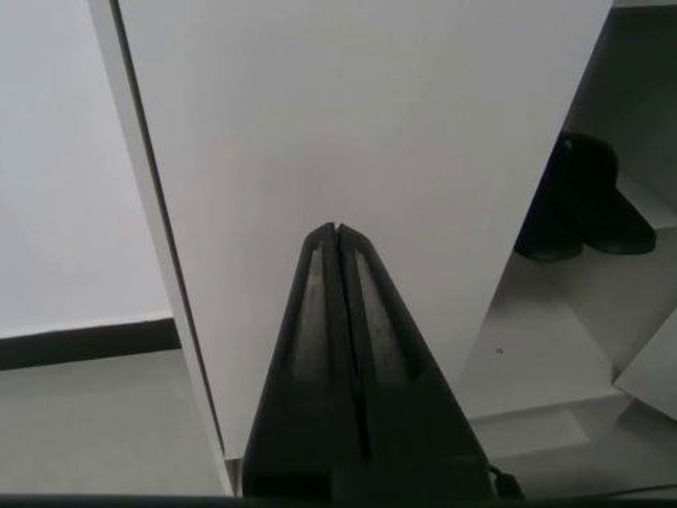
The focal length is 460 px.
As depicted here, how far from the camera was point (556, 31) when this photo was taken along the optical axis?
0.235 meters

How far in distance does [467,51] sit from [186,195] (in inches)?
6.13

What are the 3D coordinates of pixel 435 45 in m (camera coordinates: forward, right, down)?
(0.221, 0.045, -0.098)

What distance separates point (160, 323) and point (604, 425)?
0.664m

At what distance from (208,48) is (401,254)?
6.99 inches

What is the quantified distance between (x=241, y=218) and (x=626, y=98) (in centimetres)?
52.3

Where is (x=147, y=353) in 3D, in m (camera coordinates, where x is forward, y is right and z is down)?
(0.742, -0.321, 0.167)

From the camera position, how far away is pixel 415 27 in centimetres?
21.3

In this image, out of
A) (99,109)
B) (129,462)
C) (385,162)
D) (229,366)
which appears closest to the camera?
(385,162)

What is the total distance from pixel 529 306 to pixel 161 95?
2.003ft

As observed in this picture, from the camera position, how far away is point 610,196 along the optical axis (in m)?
0.491

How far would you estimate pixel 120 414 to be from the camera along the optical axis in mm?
669

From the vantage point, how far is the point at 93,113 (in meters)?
0.489

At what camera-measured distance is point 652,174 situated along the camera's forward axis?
0.541 meters

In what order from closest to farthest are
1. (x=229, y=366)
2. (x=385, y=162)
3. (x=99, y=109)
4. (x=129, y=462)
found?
(x=385, y=162), (x=229, y=366), (x=99, y=109), (x=129, y=462)

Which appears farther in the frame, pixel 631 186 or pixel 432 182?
pixel 631 186

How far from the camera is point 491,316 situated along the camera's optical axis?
657 millimetres

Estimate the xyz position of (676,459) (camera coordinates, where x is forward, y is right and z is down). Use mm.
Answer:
(686, 478, 292)

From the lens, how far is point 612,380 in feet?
1.977

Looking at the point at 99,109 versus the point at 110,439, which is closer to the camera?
the point at 99,109

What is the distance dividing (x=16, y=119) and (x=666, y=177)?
27.94 inches

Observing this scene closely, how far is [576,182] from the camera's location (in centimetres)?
50.0
